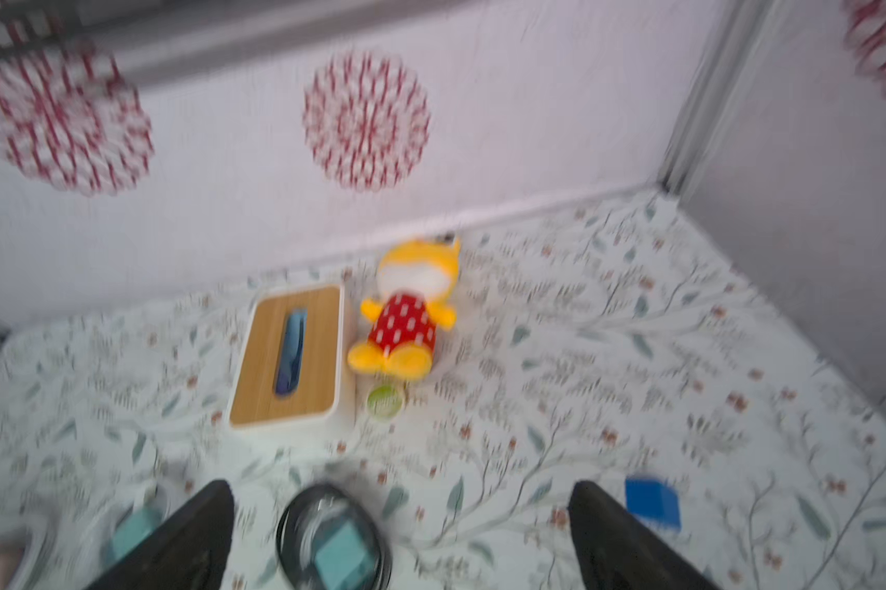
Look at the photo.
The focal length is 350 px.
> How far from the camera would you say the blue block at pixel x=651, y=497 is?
about 11.9 inches
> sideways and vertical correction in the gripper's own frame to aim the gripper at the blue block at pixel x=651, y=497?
8.4 inches right, 7.3 inches down
